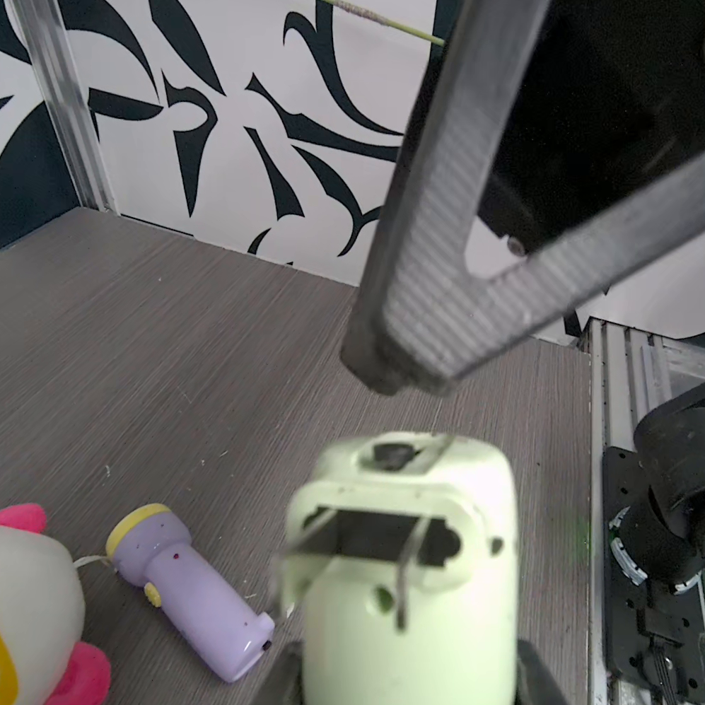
* **the purple flashlight z-depth:** 310 mm
* **the purple flashlight major axis length:** 125 mm
